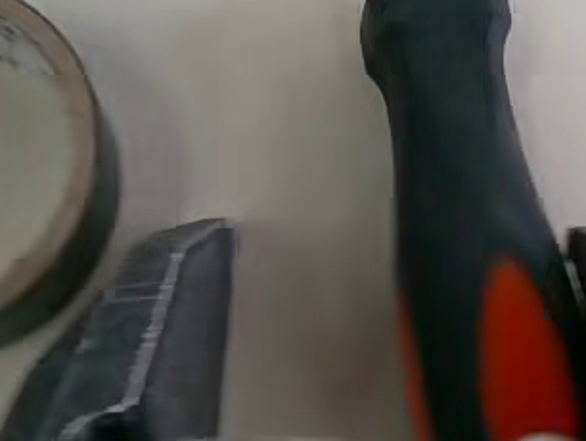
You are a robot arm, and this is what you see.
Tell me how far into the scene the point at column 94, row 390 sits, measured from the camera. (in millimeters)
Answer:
65 millimeters
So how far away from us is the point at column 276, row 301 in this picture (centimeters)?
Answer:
11.0 centimeters
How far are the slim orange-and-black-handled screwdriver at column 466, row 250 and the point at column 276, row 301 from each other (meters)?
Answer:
0.030 meters
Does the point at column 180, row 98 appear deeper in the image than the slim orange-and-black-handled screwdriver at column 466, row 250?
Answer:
yes
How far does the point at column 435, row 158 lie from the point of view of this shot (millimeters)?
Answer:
100 millimeters
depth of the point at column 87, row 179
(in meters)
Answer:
0.104 meters
